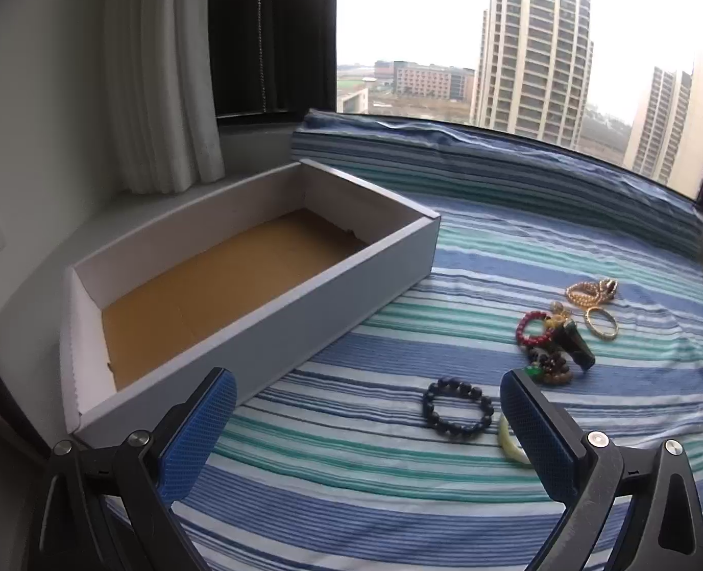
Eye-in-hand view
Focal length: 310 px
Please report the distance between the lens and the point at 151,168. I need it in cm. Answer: I'd say 70.1 cm.
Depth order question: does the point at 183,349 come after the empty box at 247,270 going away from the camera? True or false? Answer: False.
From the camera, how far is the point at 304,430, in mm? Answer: I'd estimate 294 mm.
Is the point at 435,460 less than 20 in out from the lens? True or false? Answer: True.
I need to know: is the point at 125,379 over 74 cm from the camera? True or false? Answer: False.
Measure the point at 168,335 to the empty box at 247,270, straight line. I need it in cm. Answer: About 16.1 cm, straight-line.
